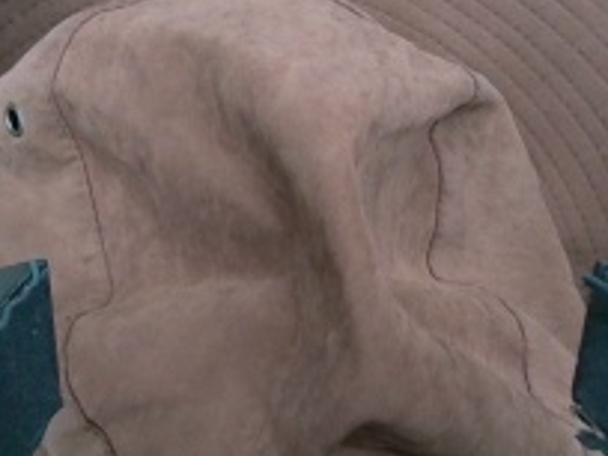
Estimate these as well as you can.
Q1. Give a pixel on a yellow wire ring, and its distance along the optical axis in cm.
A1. no yellow wire ring in this image

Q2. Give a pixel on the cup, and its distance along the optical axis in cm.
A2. not visible

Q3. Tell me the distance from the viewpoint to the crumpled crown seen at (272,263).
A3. roughly 13.4 centimeters

